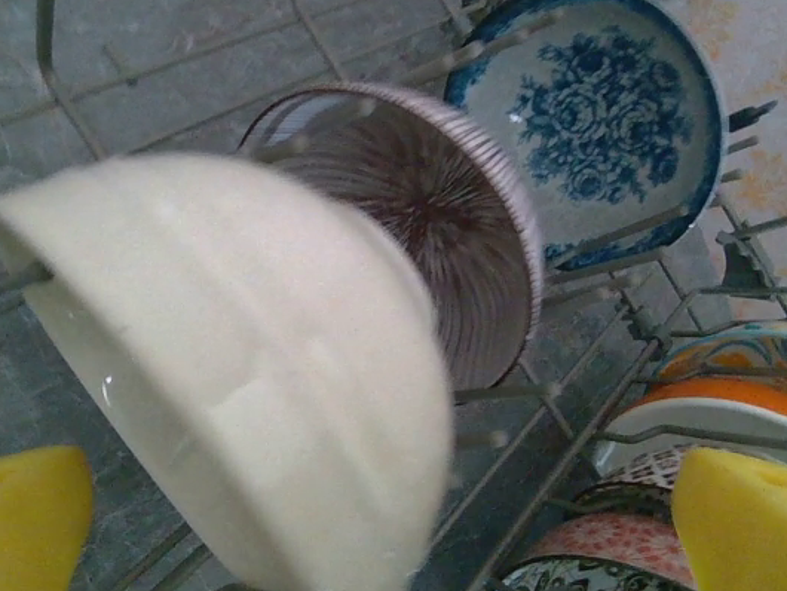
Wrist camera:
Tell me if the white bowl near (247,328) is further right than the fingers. No.
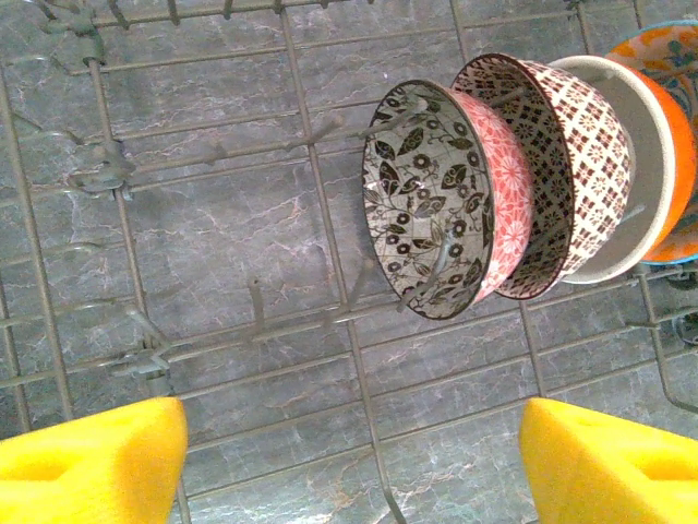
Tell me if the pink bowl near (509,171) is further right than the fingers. Yes.
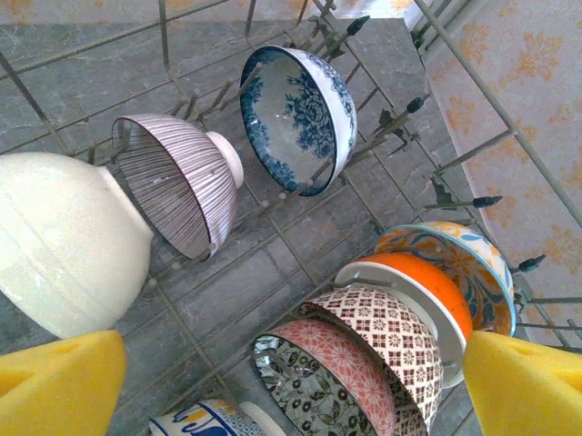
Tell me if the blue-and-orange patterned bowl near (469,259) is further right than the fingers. Yes.
